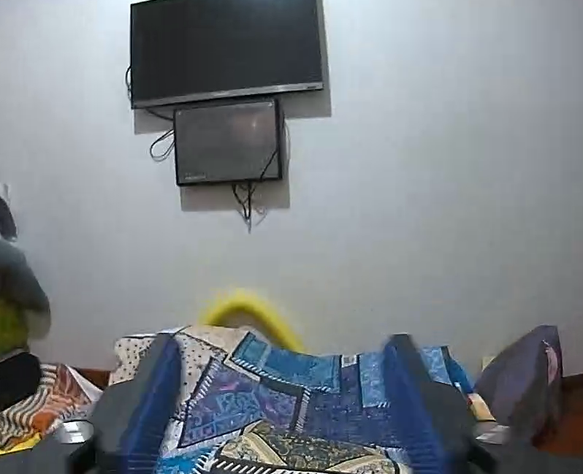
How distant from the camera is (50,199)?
172.7cm

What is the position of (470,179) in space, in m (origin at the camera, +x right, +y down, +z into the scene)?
(0.659, -0.211, 1.564)

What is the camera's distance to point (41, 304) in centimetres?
174.2

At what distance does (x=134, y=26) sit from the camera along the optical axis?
152.7 centimetres

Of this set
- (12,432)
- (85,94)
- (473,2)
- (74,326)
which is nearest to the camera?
(12,432)

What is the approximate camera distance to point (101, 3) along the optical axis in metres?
1.602

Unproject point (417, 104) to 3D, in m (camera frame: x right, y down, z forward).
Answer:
(0.460, -0.478, 1.549)

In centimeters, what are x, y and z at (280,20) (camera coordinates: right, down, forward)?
(-3.6, -77.3, 148.5)

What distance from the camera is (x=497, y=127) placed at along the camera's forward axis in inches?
60.24

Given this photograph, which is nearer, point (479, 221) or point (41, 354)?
point (479, 221)

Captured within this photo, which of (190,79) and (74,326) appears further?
(74,326)

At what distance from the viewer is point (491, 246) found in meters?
1.588

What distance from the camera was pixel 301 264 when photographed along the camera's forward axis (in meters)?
1.664

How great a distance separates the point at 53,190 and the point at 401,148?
55.78 inches

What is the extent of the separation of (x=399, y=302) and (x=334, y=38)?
1008 mm

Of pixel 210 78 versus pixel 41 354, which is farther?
pixel 41 354

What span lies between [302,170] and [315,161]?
0.061 m

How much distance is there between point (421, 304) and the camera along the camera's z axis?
1.641m

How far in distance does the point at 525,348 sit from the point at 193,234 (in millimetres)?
1313

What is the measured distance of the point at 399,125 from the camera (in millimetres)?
1566

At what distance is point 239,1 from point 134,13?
42.2cm

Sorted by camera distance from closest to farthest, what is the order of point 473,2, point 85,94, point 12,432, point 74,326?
point 12,432, point 473,2, point 85,94, point 74,326

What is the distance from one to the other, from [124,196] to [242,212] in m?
0.483
